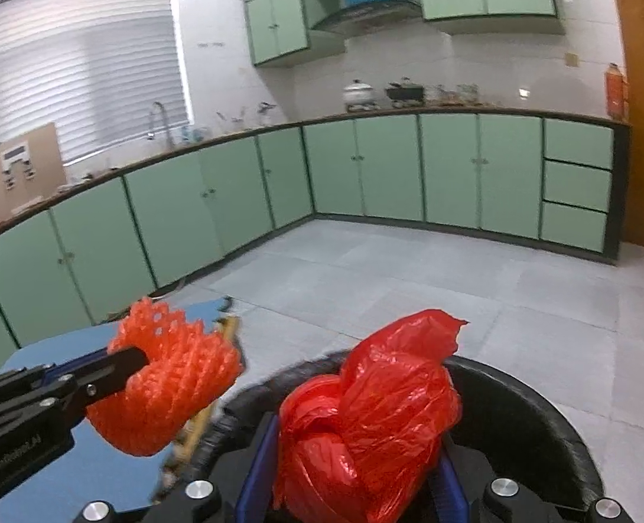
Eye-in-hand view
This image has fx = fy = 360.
> What distance is the spot at pixel (345, 210) from the camera at? A rough figure will do. Don't use digits.
Nine feet.
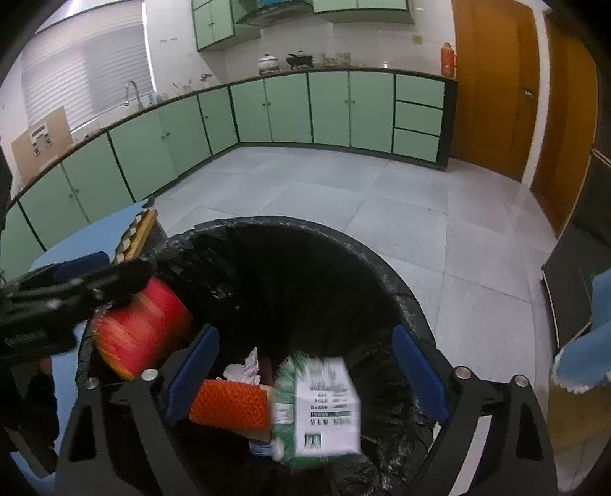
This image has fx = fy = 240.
> What distance is the spot at pixel (373, 198) from the camera at? A rough figure will do. Don't use digits.
Four feet.
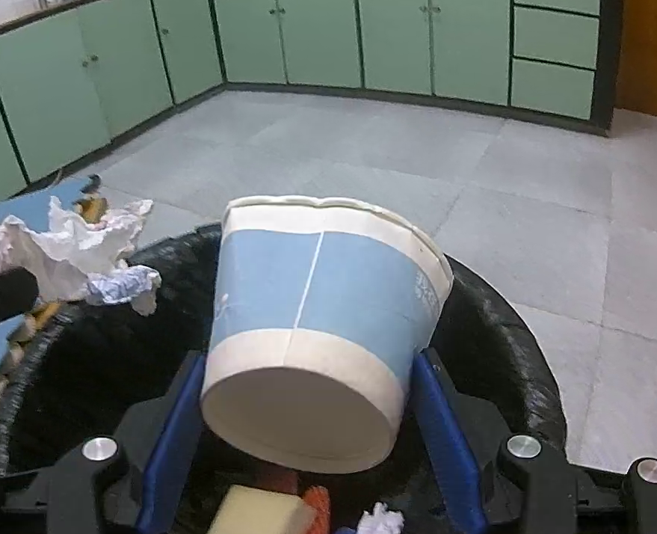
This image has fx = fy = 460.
> What distance is the spot at pixel (443, 226) from the camera at? A rough figure will do. Don't use digits.
Four feet.
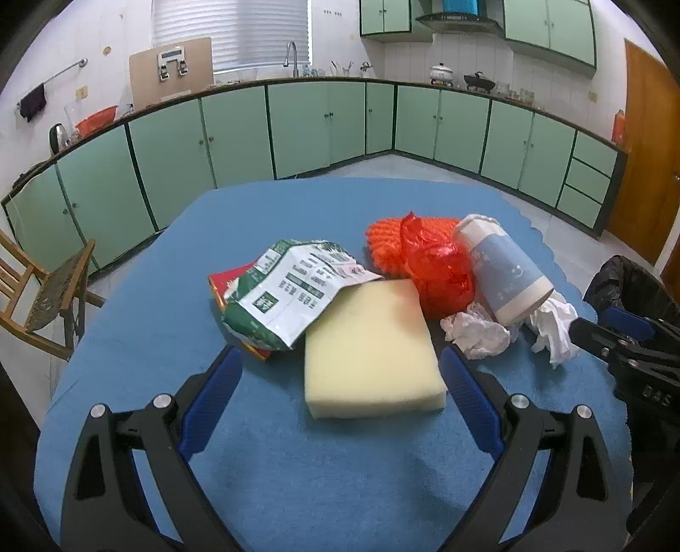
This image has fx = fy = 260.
> What distance is the spot at pixel (553, 206) from the camera at? A rough figure will do. Don't use digits.
Five feet.
